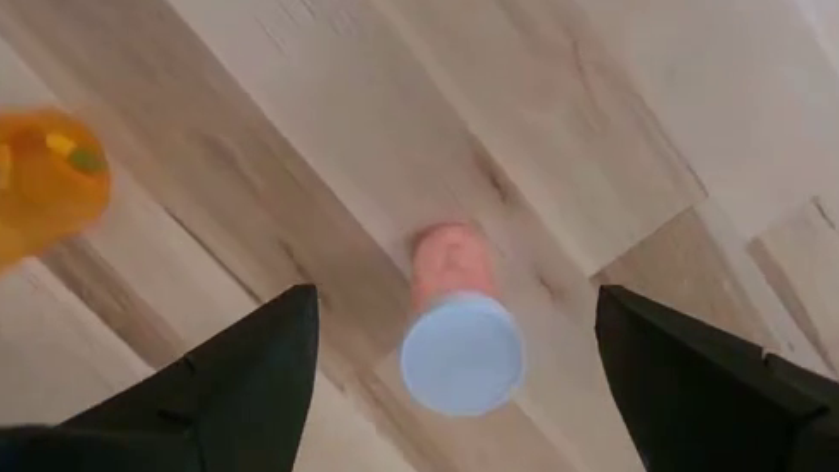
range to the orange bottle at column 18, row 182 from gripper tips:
0.12 metres
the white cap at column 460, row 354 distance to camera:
0.11 metres
